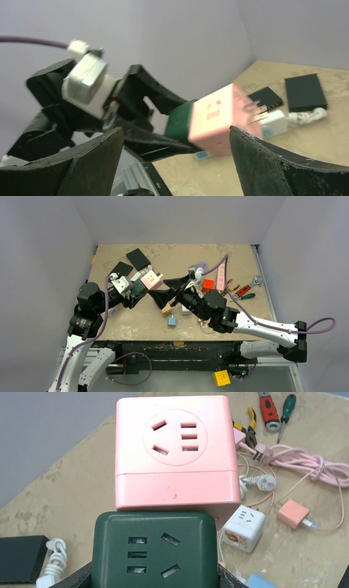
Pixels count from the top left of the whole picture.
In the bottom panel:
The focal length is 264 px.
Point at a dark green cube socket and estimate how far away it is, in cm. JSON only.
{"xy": [154, 574], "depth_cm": 11.0}
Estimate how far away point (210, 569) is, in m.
0.11
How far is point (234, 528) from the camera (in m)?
0.45
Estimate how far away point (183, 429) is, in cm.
12.7
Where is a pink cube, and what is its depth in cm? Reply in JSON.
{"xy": [174, 452], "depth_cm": 12.4}
